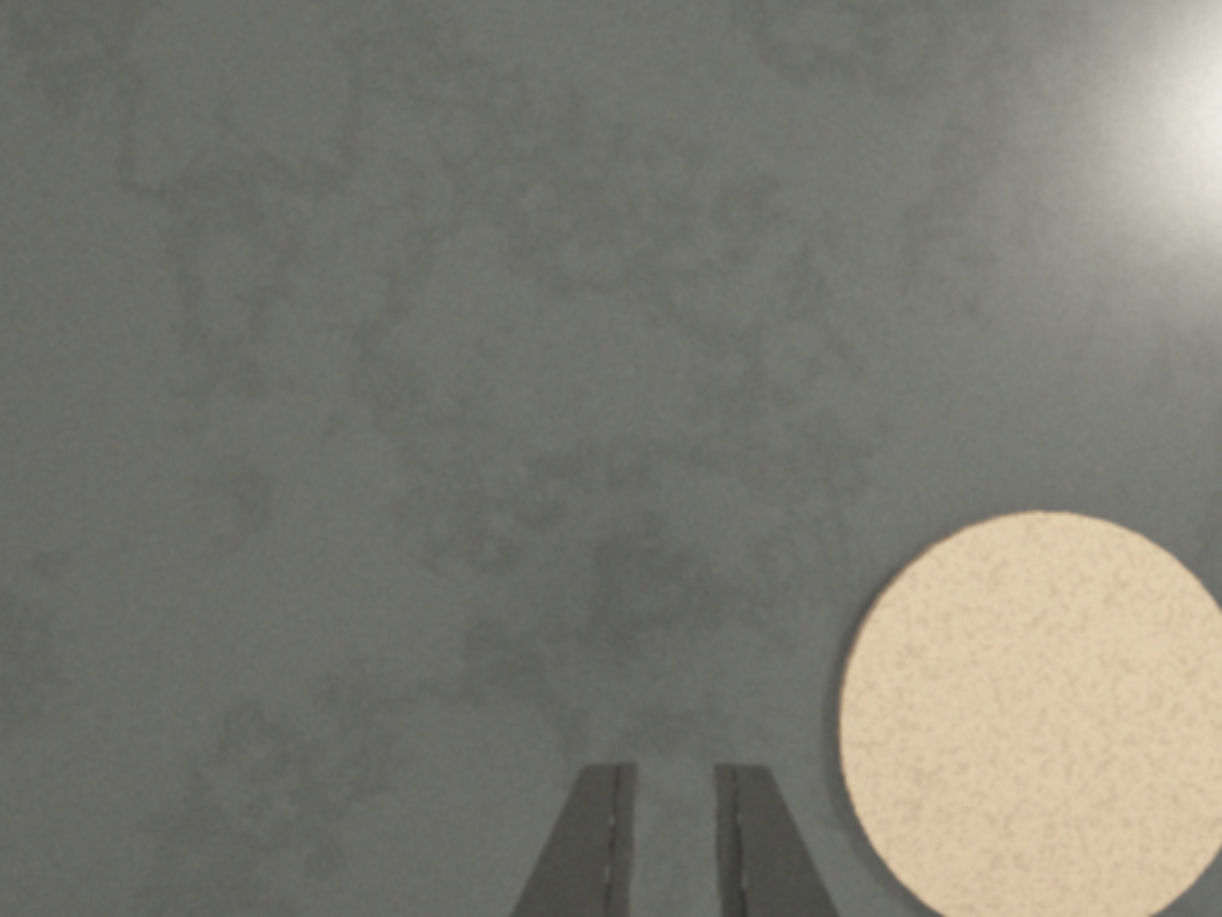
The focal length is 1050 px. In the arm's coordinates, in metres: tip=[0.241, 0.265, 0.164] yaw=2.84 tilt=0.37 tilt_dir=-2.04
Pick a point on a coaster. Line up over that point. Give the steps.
Coaster: pixel (1044, 723)
Going straight down, the gripper lands at: (643, 602)
Error right in the picture ~ 0.092 m
Error up in the picture ~ -0.028 m
Picture right, in the arm's axes = (cos(yaw), sin(yaw)) = (cos(2.84), sin(2.84)) = (-0.955, 0.297)
Picture up, in the arm's axes = (-sin(yaw), cos(yaw)) = (-0.297, -0.955)
Move = error right * picture right + error up * picture up = 0.092 * (-0.955, 0.297) + (-0.028) * (-0.297, -0.955) = (-0.080, 0.054) m
New position = tip + move = (0.241, 0.265) + (-0.080, 0.054) = (0.161, 0.319) m
Length of the move = sqrt((-0.080)**2 + 0.054**2) = 0.097 m
Already lined up (within 0.02 m)? 0.097 >= 0.02, so no
